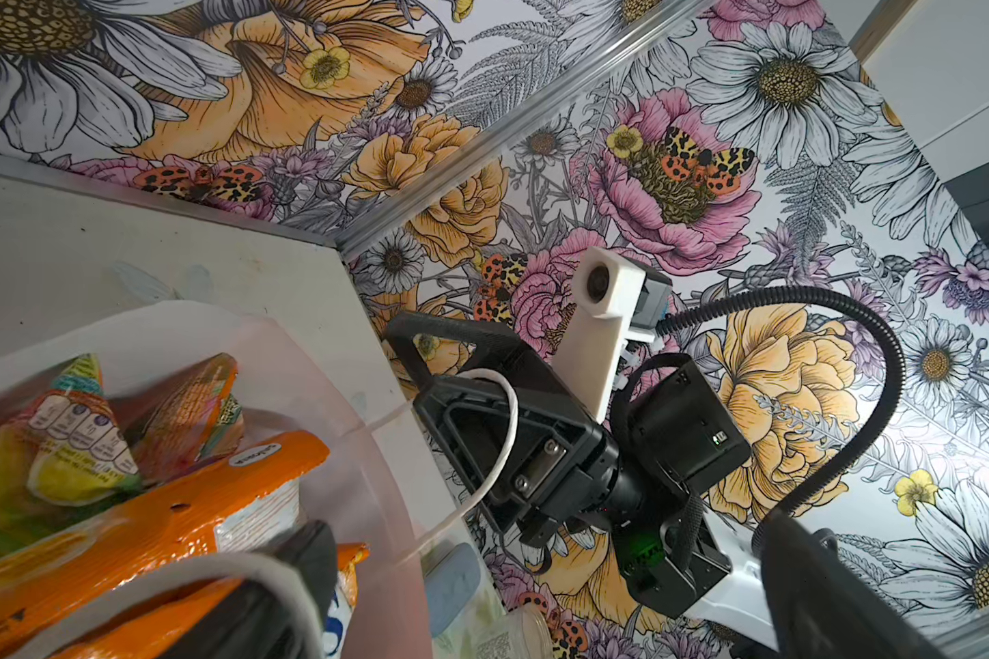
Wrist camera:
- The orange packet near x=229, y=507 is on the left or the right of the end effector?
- Left
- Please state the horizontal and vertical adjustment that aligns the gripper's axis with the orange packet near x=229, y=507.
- 12.3 cm to the left, then 6.4 cm down
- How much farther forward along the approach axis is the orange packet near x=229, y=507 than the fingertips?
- 6.3 cm
